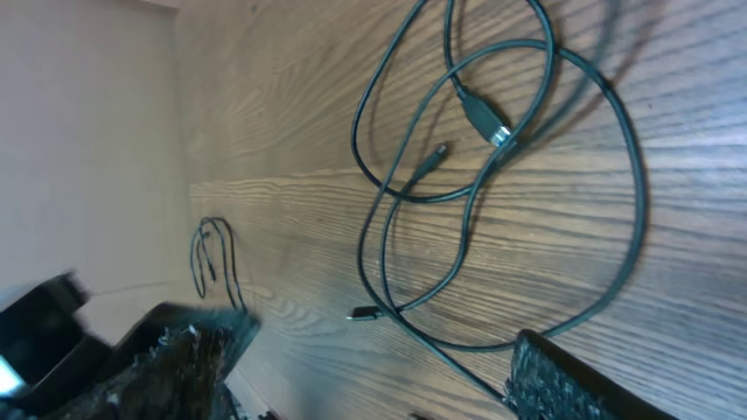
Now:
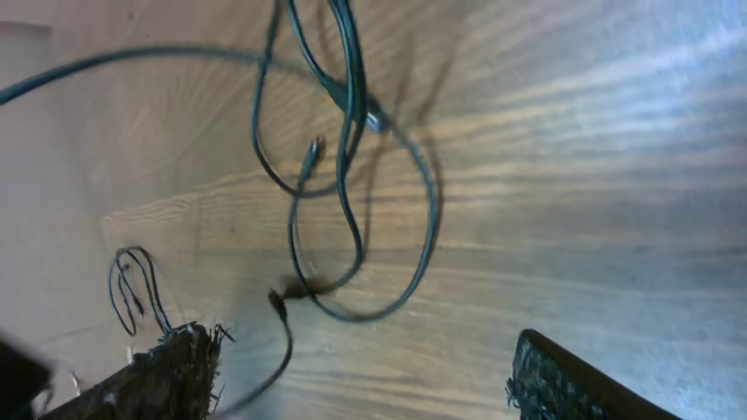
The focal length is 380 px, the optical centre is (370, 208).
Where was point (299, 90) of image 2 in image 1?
[419, 98]
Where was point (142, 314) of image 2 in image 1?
[214, 281]
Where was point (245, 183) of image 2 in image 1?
[342, 179]
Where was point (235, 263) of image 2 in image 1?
[316, 252]
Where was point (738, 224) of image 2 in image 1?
out of view
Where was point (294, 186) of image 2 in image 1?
[399, 190]
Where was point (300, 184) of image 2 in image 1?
[406, 190]
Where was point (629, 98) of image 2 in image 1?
out of view
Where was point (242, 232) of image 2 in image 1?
[329, 225]
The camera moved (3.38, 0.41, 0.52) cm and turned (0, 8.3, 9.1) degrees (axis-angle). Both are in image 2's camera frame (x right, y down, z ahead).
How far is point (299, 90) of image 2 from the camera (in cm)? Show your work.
Match in image 1: (419, 98)
Lens distortion: small
With the camera's turn undone = (419, 98) rotated by (0, -8.3, -9.1) degrees = (346, 97)
Shift in x = 346 - 299 = 47 px
Pixels from centre = 346 - 370 = -24 px
Depth = (focal length * move right - pixels from centre * move ahead) / shift = (380 * 3.38 - (-24) * 0.52) / 47 = (1284.4 - (-12.48)) / 47 = 1296.88 / 47 = 27.6 cm
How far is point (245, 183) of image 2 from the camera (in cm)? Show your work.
Match in image 1: (342, 179)
Lens distortion: small
With the camera's turn undone = (342, 179) rotated by (0, -8.3, -9.1) degrees = (282, 188)
Shift in x = 282 - 245 = 37 px
Pixels from centre = 282 - 370 = -88 px
Depth = (focal length * move right - pixels from centre * move ahead) / shift = (380 * 3.38 - (-88) * 0.52) / 37 = (1284.4 - (-45.76)) / 37 = 1330.16 / 37 = 36.0 cm
